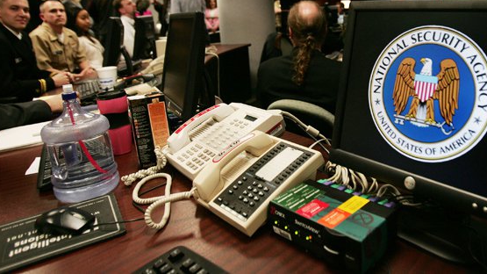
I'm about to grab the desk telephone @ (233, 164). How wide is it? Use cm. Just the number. 23.4
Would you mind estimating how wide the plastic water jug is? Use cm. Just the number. 12.9
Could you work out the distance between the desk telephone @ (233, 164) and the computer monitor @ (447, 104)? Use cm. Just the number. 38.0
